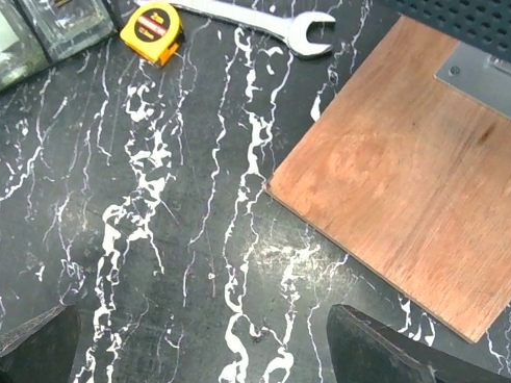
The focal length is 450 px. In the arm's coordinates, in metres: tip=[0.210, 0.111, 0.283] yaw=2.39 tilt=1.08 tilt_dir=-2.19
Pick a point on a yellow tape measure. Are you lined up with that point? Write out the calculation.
Yellow tape measure: at (153, 30)
Spot straight below the gripper: (277, 331)
Gap right in the image ≈ -0.112 m
Gap up in the image ≈ 0.306 m
Image right, in the arm's axes = (cos(yaw), sin(yaw)) = (cos(2.39), sin(2.39)) = (-0.731, 0.683)
Image up, in the arm's axes = (-sin(yaw), cos(yaw)) = (-0.683, -0.731)
Move = gap right * image right + gap up * image up = -0.112 * (-0.731, 0.683) + 0.306 * (-0.683, -0.731) = (-0.127, -0.300) m
Target = tip + move = (0.210, 0.111) + (-0.127, -0.300) = (0.083, -0.189) m
Length of the move = sqrt((-0.127)^2 + (-0.300)^2) = 0.326 m
Lined up (within 0.02 m)? 0.326 >= 0.02, so no
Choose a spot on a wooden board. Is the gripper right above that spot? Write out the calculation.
Wooden board: at (444, 193)
Spot straight below the gripper: (277, 331)
Gap right in the image ≈ 0.147 m
Gap up in the image ≈ 0.112 m
Image right, in the arm's axes = (cos(yaw), sin(yaw)) = (cos(2.39), sin(2.39)) = (-0.731, 0.683)
Image up, in the arm's axes = (-sin(yaw), cos(yaw)) = (-0.683, -0.731)
Move = gap right * image right + gap up * image up = 0.147 * (-0.731, 0.683) + 0.112 * (-0.683, -0.731) = (-0.184, 0.019) m
Target = tip + move = (0.210, 0.111) + (-0.184, 0.019) = (0.026, 0.130) m
Length of the move = sqrt((-0.184)^2 + 0.019^2) = 0.185 m
Lined up (within 0.02 m)? 0.185 >= 0.02, so no
